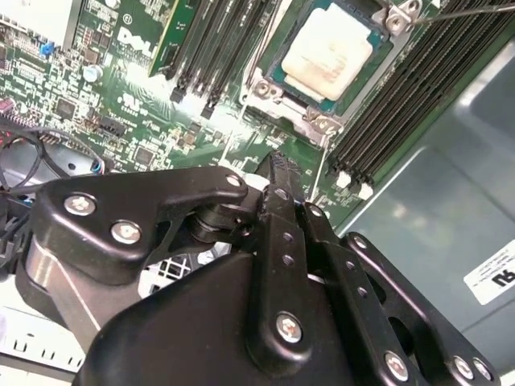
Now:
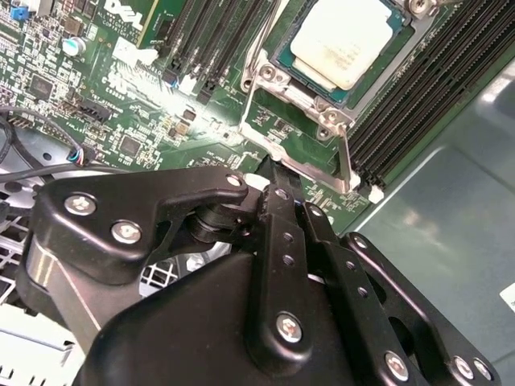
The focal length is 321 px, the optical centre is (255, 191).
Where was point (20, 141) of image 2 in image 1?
[48, 154]
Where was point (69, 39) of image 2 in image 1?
[88, 66]
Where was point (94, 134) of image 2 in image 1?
[112, 147]
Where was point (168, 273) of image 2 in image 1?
[182, 267]
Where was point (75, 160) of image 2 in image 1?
[97, 170]
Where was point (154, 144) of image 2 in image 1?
[165, 153]
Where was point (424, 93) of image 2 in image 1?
[406, 99]
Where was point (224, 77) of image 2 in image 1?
[225, 93]
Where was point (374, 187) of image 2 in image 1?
[364, 185]
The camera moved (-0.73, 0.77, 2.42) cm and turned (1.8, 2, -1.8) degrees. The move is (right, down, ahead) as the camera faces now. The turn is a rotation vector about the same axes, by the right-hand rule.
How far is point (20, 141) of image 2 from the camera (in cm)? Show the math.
Same point in image 1: (48, 154)
Lens distortion: small
With the camera's turn undone = (48, 154) rotated by (-1.8, -2, 1.8) degrees = (34, 157)
Parallax in y = 157 − 141 = 16 px
Pixels from centre = 157 − 191 = -34 px
Depth = (focal length × move down − pixels from centre × move ahead) / parallax = (321 × 0.77 − (-34) × 2.42) / 16 = (247.17 − (-82.28)) / 16 = 329.45 / 16 = 20.6 cm
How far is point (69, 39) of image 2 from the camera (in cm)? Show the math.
Same point in image 1: (88, 66)
Lens distortion: small
With the camera's turn undone = (88, 66) rotated by (-1.8, -2, 1.8) degrees = (80, 70)
Parallax in y = 70 − 39 = 31 px
Pixels from centre = 70 − 191 = -121 px
Depth = (focal length × move down − pixels from centre × move ahead) / parallax = (321 × 0.77 − (-121) × 2.42) / 31 = (247.17 − (-292.82)) / 31 = 539.99 / 31 = 17.4 cm
